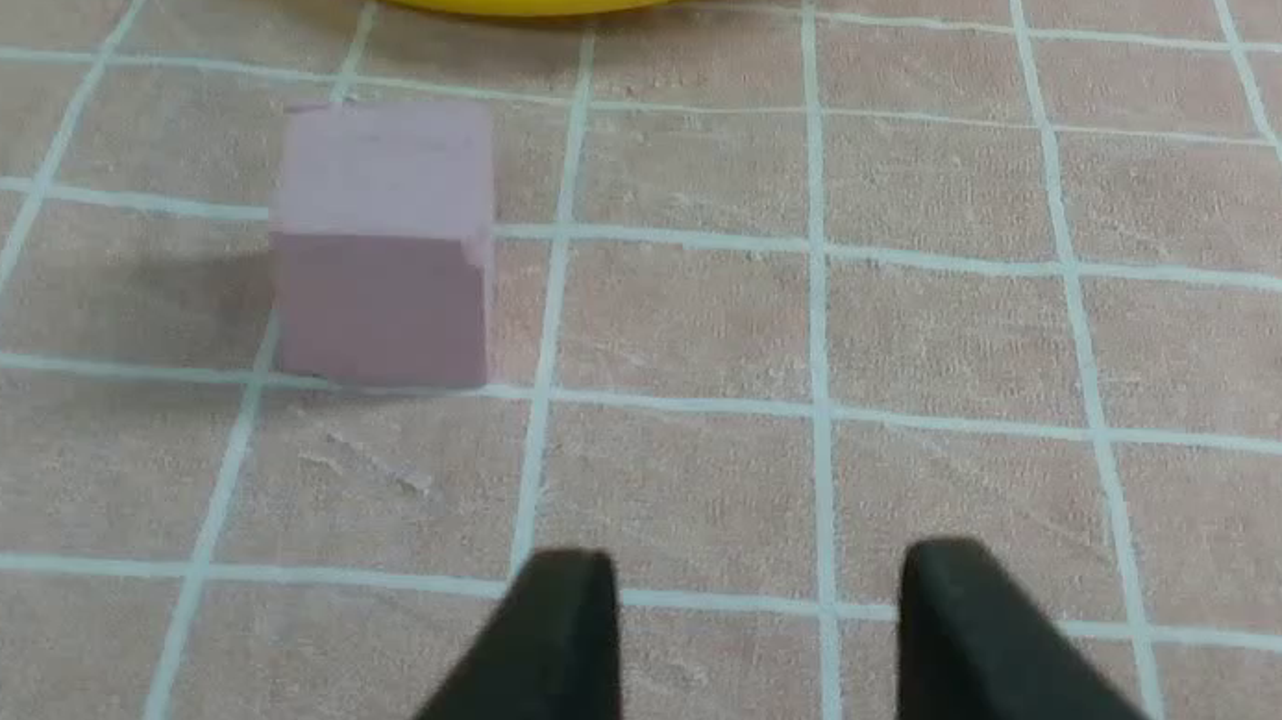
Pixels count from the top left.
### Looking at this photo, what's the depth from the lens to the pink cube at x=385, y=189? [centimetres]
27.2 centimetres

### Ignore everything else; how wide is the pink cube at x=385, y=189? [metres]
0.034 metres

